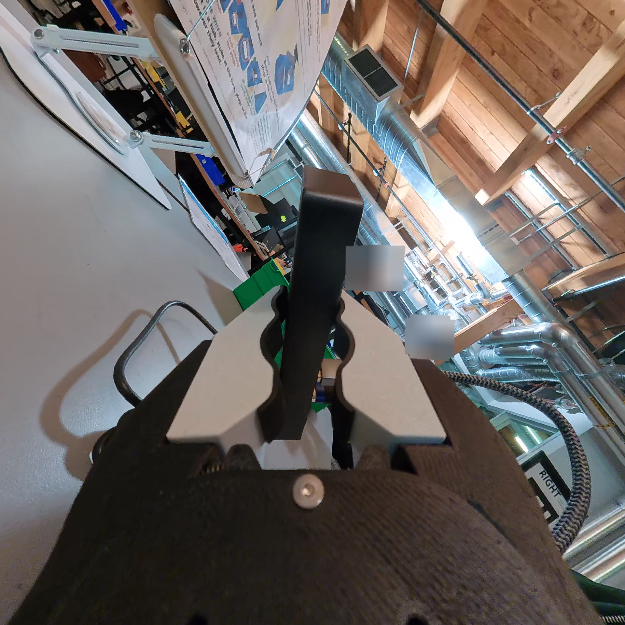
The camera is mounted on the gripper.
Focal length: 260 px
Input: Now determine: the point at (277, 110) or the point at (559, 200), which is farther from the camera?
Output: point at (559, 200)
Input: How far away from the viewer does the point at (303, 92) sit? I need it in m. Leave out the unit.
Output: 0.46
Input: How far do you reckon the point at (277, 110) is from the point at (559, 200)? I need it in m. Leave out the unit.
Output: 3.25
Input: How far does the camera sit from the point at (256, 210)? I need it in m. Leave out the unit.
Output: 2.90
